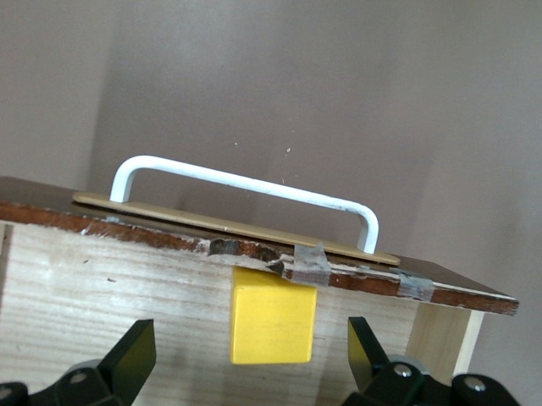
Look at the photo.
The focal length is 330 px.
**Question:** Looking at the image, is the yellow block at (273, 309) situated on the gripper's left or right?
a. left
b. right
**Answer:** b.

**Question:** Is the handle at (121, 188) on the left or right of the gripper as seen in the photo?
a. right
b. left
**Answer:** b.

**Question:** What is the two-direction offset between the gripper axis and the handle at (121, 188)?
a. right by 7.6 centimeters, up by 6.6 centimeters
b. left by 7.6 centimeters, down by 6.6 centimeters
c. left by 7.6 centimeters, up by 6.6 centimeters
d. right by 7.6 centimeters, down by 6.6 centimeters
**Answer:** c.

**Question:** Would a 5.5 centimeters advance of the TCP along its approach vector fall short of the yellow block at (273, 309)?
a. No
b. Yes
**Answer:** a.

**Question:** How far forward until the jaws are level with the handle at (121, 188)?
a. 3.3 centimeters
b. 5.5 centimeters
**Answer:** a.

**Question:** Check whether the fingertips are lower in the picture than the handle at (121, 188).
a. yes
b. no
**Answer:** a.

